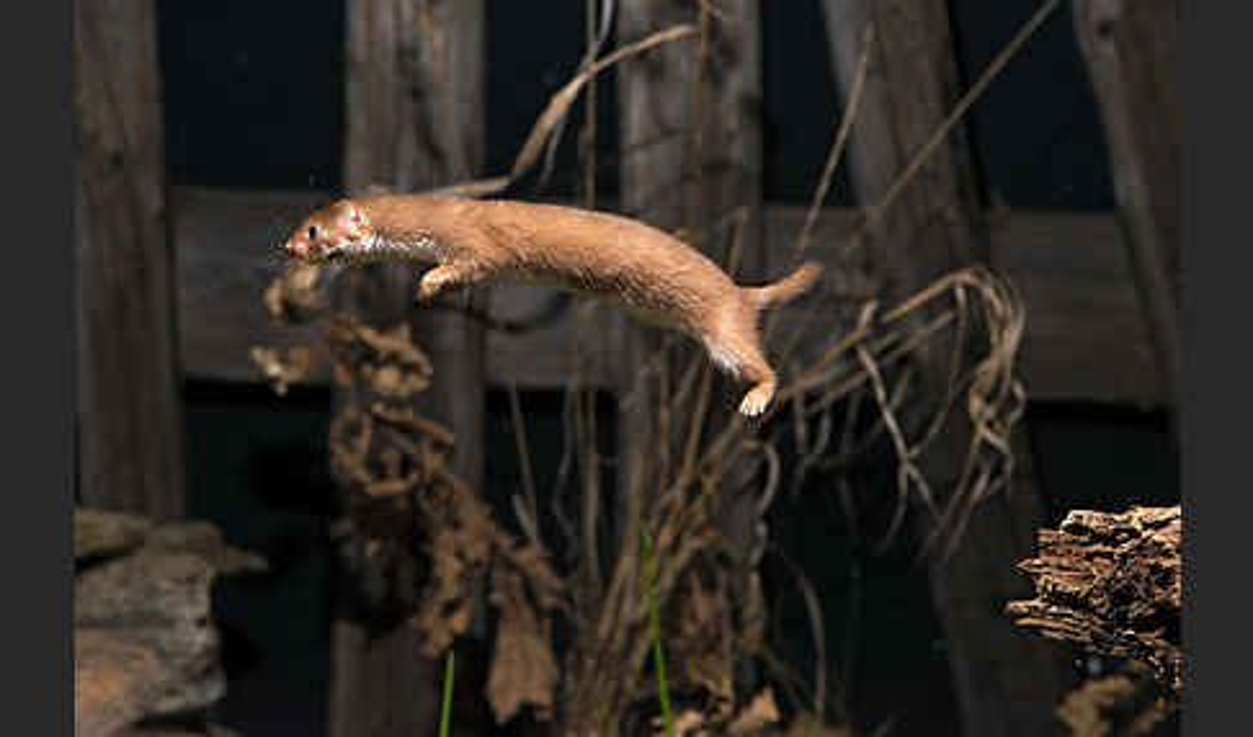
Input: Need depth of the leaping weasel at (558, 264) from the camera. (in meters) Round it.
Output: 0.75
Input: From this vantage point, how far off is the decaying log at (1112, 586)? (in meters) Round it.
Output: 0.85
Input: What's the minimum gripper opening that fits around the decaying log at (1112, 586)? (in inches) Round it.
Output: 3
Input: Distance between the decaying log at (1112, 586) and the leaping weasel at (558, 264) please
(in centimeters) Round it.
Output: 30
